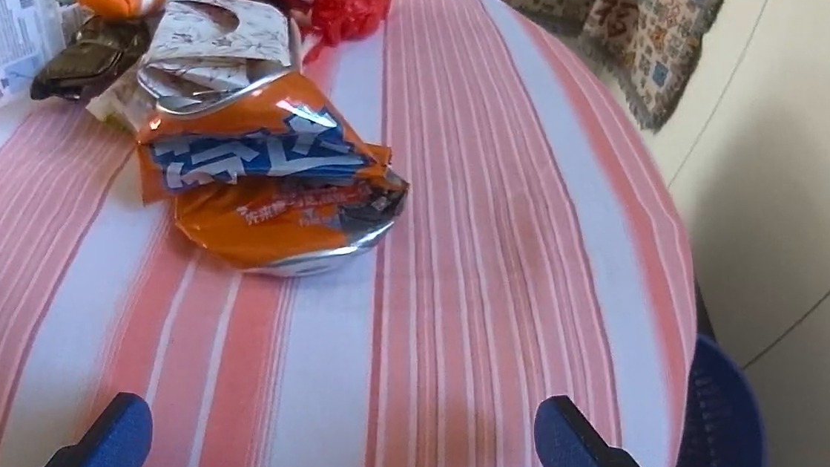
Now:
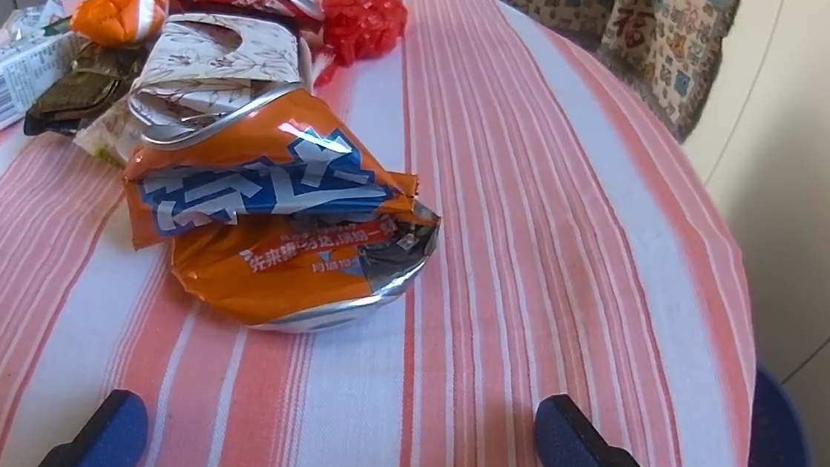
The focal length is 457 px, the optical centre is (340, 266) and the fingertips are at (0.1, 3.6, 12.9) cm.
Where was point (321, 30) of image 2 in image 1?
[310, 12]
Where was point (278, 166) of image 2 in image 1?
[274, 136]
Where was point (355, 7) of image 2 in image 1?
out of view
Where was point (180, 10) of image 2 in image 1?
out of view
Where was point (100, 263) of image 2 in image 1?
[108, 219]
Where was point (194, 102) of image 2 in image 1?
[197, 77]
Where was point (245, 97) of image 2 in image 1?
[242, 73]
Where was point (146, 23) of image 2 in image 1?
[149, 0]
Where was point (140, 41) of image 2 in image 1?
[142, 16]
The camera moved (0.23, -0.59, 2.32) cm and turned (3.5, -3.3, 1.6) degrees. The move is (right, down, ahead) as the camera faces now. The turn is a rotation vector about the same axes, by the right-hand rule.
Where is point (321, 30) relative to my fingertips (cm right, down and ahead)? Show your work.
In image 1: (310, 12)
Lens distortion: too large to triangulate
Depth by eye ≈ 23.0 cm
Right of the camera ≈ -1.1 cm
Down from the camera ≈ -13.1 cm
Offset = (right, down, depth) − fingertips = (-1.1, -13.1, 23.0) − (0.1, 3.6, 12.9) = (-1.2, -16.7, 10.1) cm
If I closed now, would that point be between the fingertips? no
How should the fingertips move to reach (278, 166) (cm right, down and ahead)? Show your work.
In image 1: (274, 136)
Lens distortion: too large to triangulate
Depth by eye ≈ 11.8 cm
Right of the camera = (x − centre x) × depth / focal length = (278 − 340) × 11.8 / 457 = -1.6 cm
Down from the camera = (y − centre y) × depth / focal length = (166 − 266) × 11.8 / 457 = -2.6 cm
Offset = (right, down, depth) − fingertips = (-1.6, -2.6, 11.8) − (0.1, 3.6, 12.9) = (-1.7, -6.2, -1.1) cm
If I closed now, would that point be between the fingertips? no
